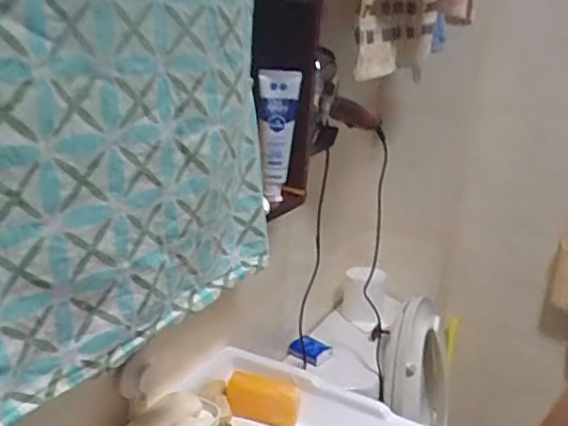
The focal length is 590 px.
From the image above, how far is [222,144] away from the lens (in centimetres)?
49.4

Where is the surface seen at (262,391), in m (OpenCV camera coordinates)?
(-0.031, 0.255, 0.834)

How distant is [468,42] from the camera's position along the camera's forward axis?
114.2 cm

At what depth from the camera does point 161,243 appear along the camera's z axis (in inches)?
18.25

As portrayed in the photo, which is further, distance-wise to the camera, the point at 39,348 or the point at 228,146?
the point at 228,146

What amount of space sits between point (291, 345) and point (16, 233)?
87.9 cm

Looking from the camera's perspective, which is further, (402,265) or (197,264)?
(402,265)

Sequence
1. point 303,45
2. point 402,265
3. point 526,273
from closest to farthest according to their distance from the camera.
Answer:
point 303,45 < point 402,265 < point 526,273

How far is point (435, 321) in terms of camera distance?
1324mm

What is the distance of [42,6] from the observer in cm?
34.2

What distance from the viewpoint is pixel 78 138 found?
37.6 centimetres

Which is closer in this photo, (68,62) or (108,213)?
(68,62)

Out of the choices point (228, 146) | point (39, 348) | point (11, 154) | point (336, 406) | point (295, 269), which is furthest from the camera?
point (295, 269)

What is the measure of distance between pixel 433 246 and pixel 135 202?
3.381 ft

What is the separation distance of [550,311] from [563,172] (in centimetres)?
34.4

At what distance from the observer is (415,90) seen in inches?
41.50

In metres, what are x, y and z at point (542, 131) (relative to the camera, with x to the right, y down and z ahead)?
(0.602, -0.189, 1.367)

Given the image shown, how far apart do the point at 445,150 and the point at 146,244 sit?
2.901 ft

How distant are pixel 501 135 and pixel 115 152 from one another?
1087 millimetres

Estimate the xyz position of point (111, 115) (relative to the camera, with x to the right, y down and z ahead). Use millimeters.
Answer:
(-117, -66, 398)

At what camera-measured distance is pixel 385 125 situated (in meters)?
1.044

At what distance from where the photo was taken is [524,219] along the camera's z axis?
1.426 meters

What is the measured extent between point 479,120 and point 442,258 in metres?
0.338
